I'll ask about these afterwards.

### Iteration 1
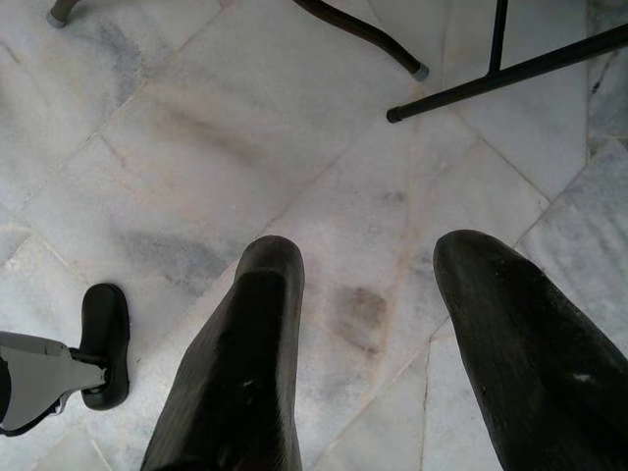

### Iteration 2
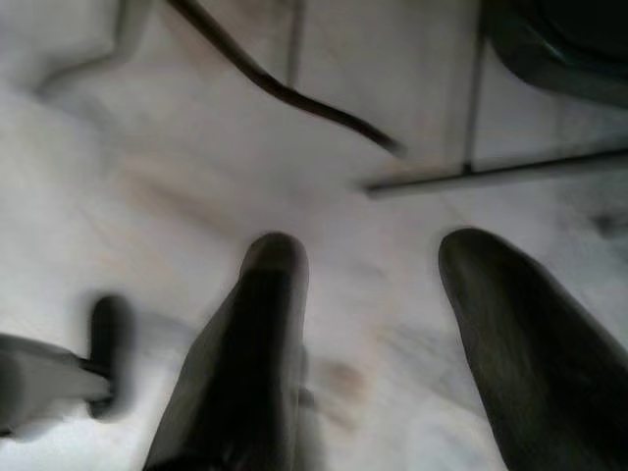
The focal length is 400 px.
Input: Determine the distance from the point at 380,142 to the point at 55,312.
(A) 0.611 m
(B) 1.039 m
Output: (A)
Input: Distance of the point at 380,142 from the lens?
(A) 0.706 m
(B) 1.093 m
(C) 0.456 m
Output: (A)
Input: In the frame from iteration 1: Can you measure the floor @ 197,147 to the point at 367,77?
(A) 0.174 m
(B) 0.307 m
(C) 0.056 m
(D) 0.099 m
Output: (B)
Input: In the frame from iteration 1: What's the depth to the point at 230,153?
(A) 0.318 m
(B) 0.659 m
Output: (B)
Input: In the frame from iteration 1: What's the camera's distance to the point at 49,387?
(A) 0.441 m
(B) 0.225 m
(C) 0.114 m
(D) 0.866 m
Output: (A)
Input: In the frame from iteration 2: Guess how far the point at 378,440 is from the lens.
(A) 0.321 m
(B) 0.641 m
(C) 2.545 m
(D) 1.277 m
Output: (B)
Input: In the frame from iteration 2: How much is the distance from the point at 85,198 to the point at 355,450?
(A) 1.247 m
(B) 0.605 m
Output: (B)
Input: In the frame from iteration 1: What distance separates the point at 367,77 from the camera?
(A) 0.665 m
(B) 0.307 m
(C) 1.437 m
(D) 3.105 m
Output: (A)
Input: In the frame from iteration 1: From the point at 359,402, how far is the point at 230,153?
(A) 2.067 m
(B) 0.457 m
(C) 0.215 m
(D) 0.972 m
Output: (B)
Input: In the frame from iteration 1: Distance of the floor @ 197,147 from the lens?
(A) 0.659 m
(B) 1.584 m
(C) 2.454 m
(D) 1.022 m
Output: (A)
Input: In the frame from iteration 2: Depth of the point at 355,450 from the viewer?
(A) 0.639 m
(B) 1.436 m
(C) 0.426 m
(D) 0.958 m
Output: (A)
